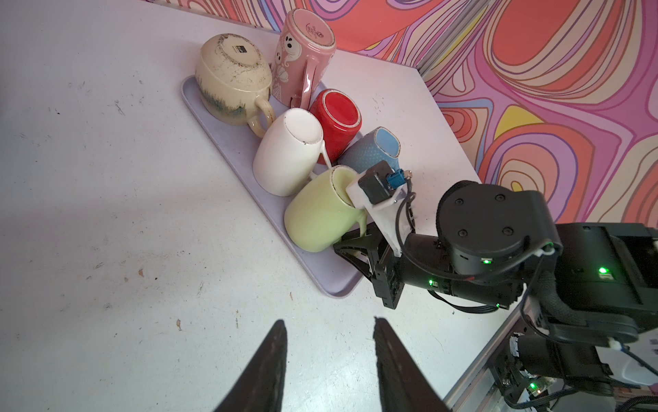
Q: Is it the tray at column 321, row 275 or the surface at column 514, row 355 that's closer to the camera?
A: the tray at column 321, row 275
Q: Can you tell how far the surface at column 291, row 317 is from the camera?
A: about 29 cm
Q: Range to the surface at column 141, row 215?
A: about 26 cm
Q: I need to know: is the surface at column 461, row 170 nearer the camera than the surface at column 407, row 203 is? Return a boolean.
A: false
Q: Find the depth of the surface at column 123, row 213.
A: about 25 cm
Q: Estimate depth: the surface at column 520, row 110.
A: about 64 cm
Q: Please estimate how far the surface at column 123, row 213 lies from the tray at column 321, row 275.
A: about 24 cm
